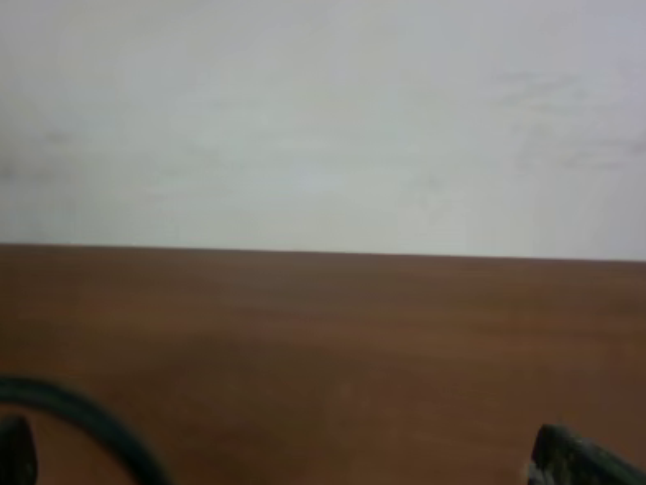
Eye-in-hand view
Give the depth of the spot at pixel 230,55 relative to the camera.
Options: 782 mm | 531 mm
531 mm
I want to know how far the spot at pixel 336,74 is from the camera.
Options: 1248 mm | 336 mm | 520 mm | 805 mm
520 mm
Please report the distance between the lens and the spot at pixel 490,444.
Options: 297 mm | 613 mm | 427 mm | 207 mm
427 mm
